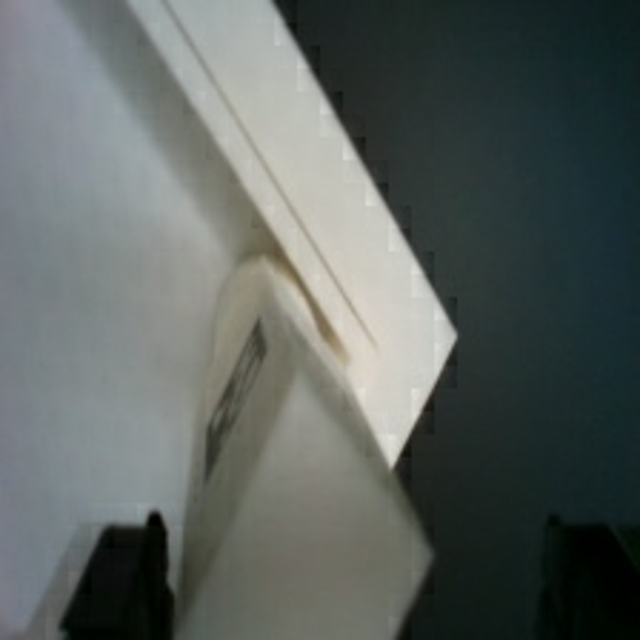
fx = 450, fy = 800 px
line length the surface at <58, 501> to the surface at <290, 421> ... 4.8 in
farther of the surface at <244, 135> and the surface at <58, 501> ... The surface at <58, 501>
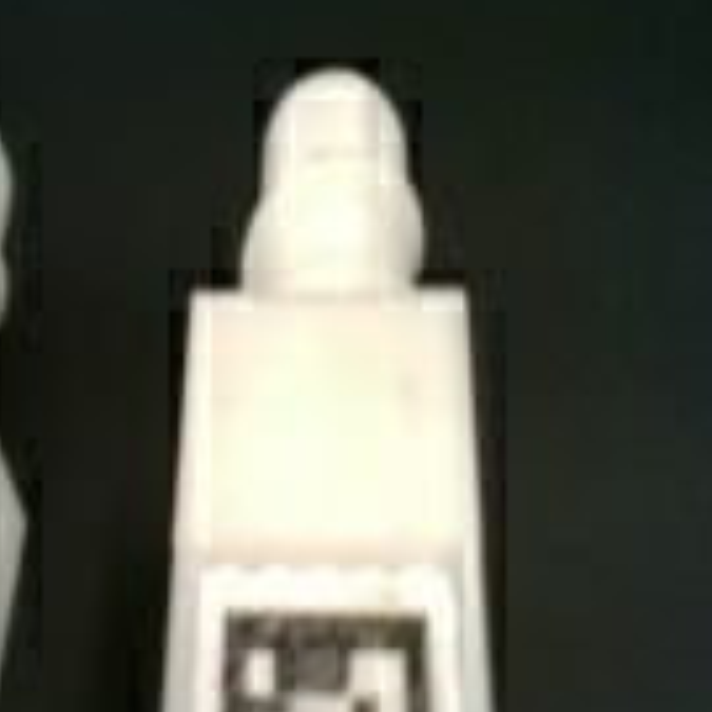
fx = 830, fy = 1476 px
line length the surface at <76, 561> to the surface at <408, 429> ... 2.3 in
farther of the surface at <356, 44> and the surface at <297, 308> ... The surface at <356, 44>
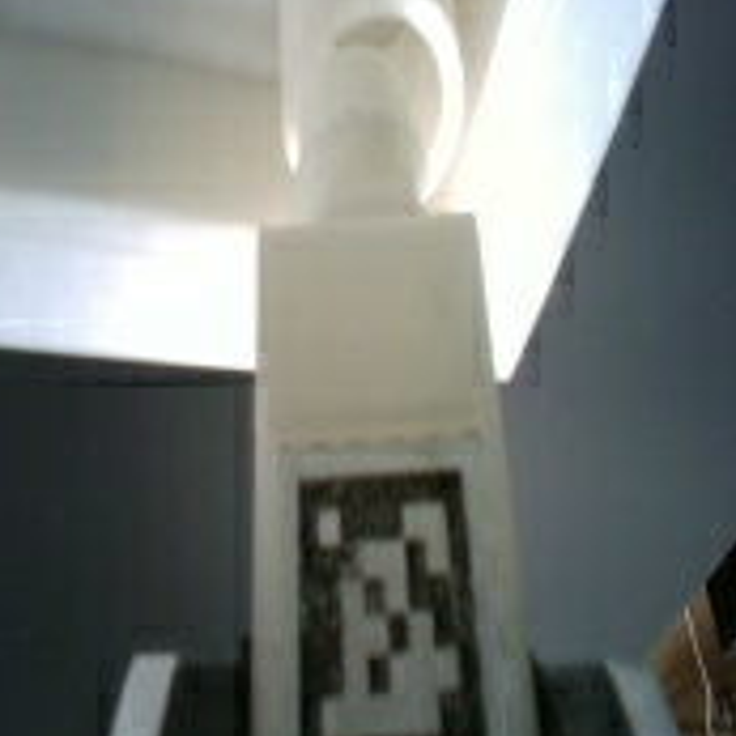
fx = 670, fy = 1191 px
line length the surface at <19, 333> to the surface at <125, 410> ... 2.6 in
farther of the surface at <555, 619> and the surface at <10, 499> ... The surface at <555, 619>
